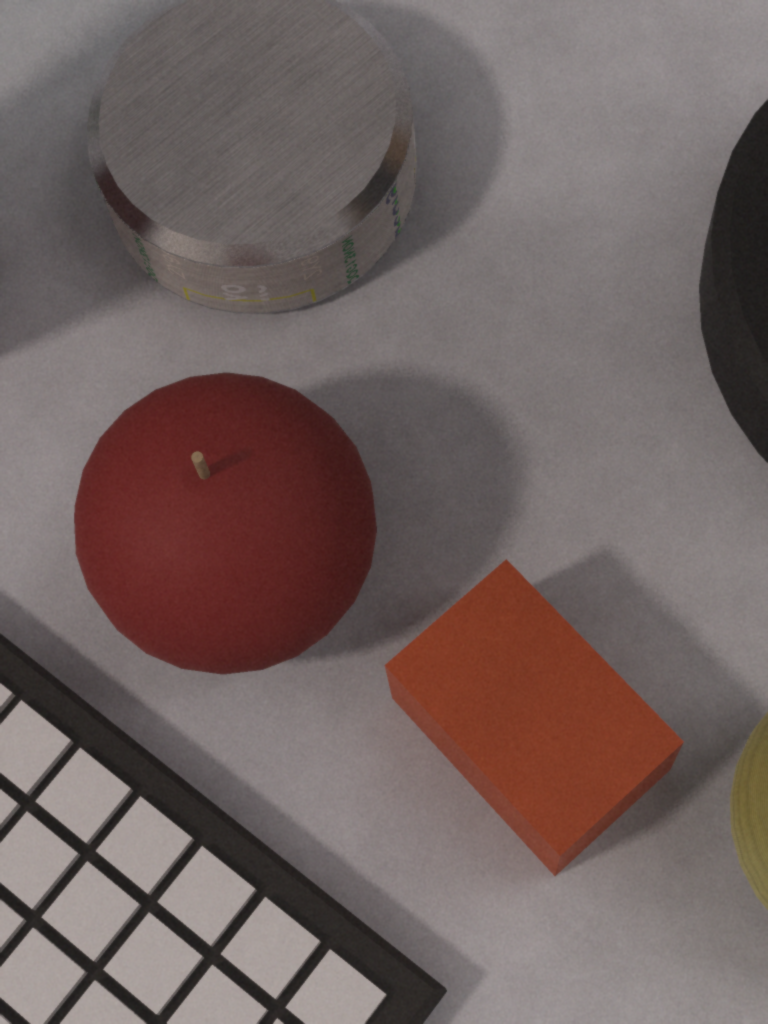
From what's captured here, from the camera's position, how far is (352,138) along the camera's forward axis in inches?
17.32

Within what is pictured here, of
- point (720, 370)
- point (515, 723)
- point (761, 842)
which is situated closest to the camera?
point (761, 842)

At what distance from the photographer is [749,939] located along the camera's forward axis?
402mm

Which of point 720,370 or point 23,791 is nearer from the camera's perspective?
point 23,791

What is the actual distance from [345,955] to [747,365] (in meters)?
0.17

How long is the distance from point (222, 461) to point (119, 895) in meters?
0.10

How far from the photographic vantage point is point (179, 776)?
41.0 centimetres

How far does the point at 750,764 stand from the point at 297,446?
0.12 meters

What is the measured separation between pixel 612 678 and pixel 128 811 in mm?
117

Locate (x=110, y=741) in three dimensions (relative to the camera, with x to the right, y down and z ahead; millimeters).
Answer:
(-65, 55, 412)

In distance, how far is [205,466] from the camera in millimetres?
373

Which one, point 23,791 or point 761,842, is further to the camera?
point 23,791

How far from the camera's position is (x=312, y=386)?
17.94 inches

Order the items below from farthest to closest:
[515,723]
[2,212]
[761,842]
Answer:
[2,212] → [515,723] → [761,842]

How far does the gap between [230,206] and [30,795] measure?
0.503ft

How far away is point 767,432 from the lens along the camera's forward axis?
0.42 m

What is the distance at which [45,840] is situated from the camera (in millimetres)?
402

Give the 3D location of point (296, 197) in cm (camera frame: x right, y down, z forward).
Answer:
(-2.2, -7.9, 43.5)

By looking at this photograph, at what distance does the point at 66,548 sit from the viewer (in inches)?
17.50

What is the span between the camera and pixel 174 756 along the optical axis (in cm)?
42.4

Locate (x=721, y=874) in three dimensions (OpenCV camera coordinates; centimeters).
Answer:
(8.0, 8.5, 40.7)

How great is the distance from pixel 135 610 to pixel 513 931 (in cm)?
11.7
